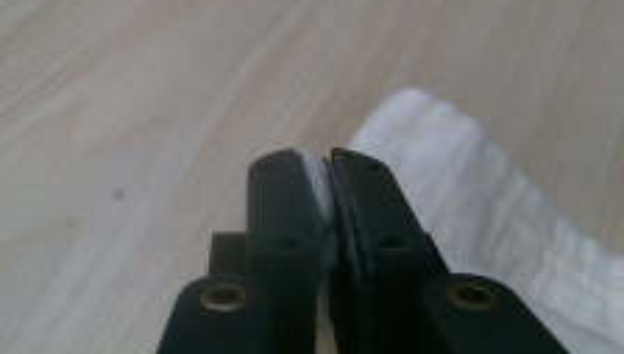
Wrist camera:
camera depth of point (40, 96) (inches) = 6.5
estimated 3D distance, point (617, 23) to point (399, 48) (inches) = 4.3
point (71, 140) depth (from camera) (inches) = 6.4
